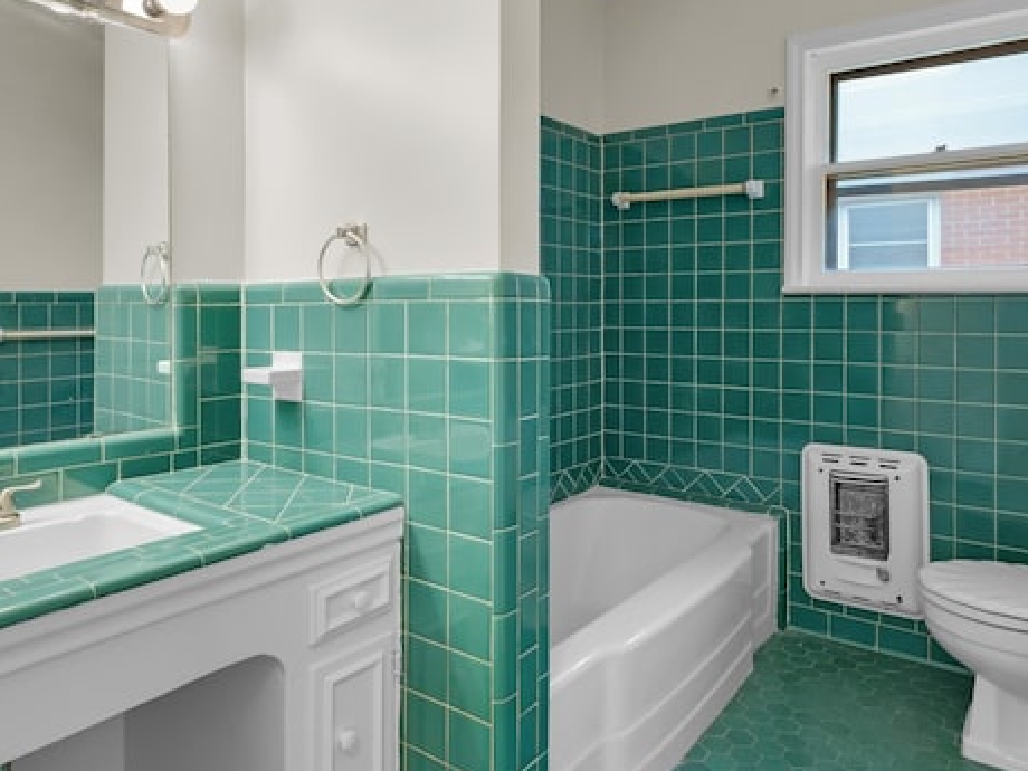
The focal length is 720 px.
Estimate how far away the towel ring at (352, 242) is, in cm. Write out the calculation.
Opposite edges: (345, 224), (345, 307)
Real size ≈ 17.5 cm
Size in pixels = 307 - 224 = 83 px
Depth = focal length * real size / size in pixels = 720 * 17.5 / 83 = 151.8 cm
